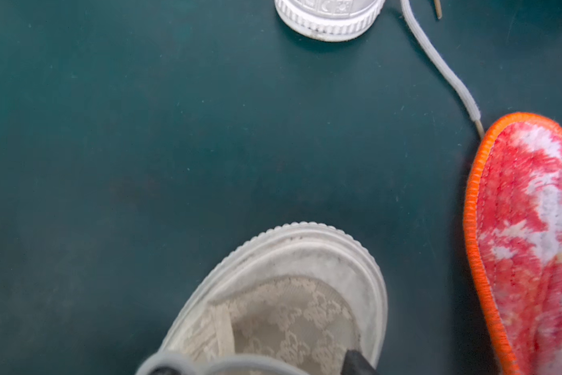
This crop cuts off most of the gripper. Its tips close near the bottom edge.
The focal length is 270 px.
* **end effector centering move for the shoe located at (x=328, y=10):** right 4.4 cm, up 12.3 cm
* **the shoe located at (x=328, y=10) camera range:** 17.8 cm
* **fingertip distance (the orange-edged red-and-white woven insole):** 18.9 cm
